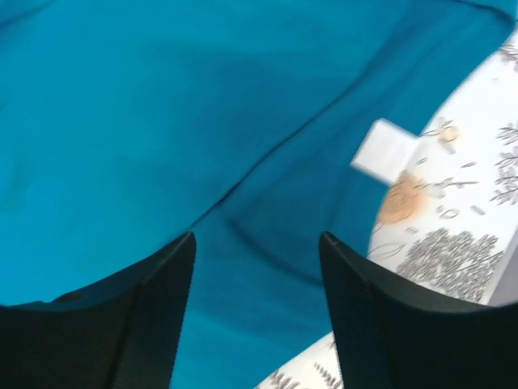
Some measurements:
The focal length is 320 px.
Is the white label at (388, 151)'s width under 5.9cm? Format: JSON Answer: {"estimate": true}
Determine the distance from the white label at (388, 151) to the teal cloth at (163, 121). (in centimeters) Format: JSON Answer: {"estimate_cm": 11.6}
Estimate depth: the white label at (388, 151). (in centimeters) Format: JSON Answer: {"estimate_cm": 16.1}
